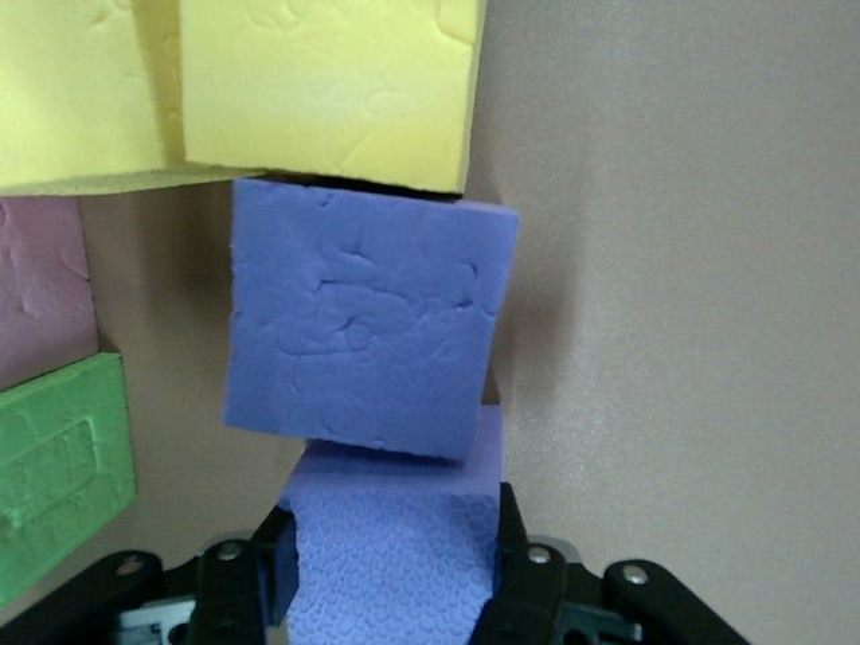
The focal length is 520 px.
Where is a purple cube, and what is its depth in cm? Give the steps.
Pixel: (390, 565)
Opposite edges: (296, 525), (497, 525)
Size in the image = 497 - 296 = 201 px
True size ≈ 5.1 cm
Depth = focal length × true size / size in the image = 520 × 5.1 / 201 = 13.2 cm
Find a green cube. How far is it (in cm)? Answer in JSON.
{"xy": [55, 464], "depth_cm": 16.1}
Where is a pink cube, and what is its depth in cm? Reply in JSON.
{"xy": [40, 289], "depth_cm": 16.1}
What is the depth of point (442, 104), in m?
0.102
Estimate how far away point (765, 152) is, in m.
0.153
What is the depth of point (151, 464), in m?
0.197
